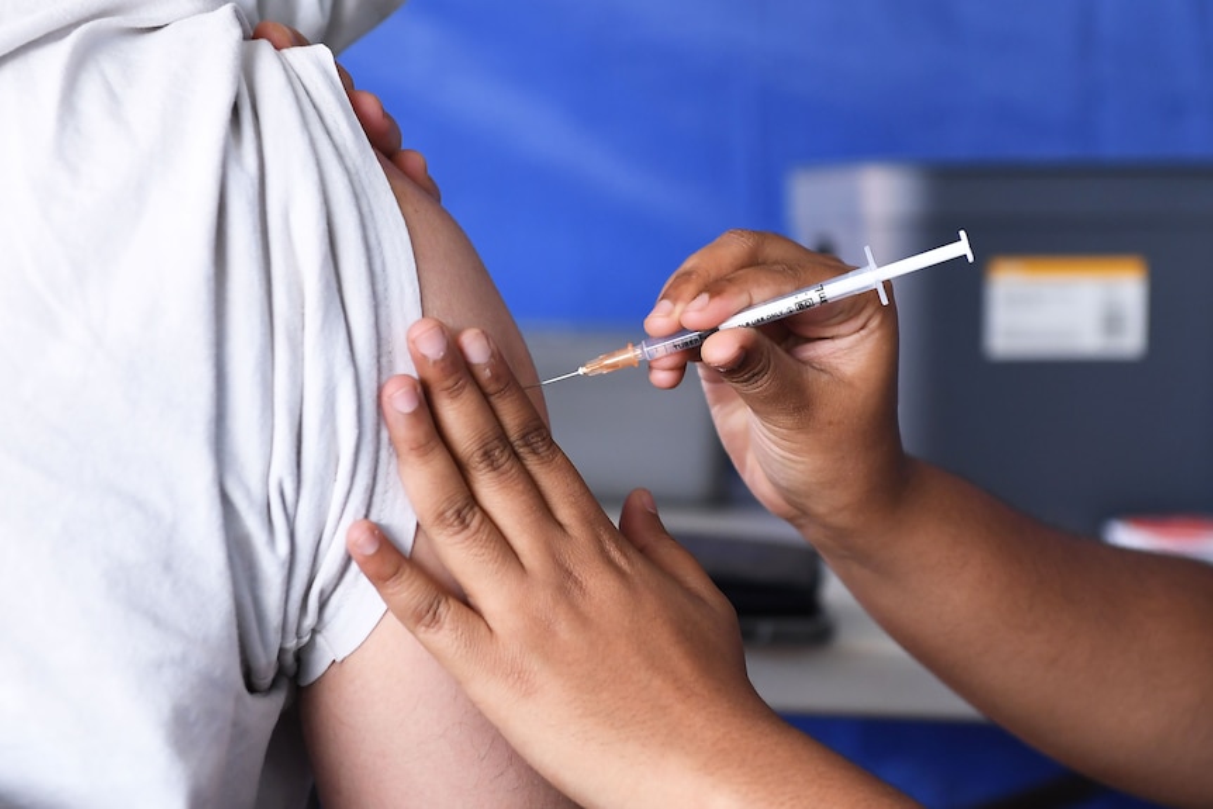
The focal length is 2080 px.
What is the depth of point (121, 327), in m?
0.544
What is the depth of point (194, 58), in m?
0.581
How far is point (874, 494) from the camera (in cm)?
73.7
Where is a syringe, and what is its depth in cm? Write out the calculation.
Position in the image: (776, 307)
Endpoints: (539, 383), (970, 248)
Span in the image = sqrt((970 - 539)**2 + (383 - 248)**2) = 452 px
Physical span ~ 14.5 cm
Distance from the camera = focal length * physical span / span in the image = 2080 * 14.5 / 452 = 66.7 cm
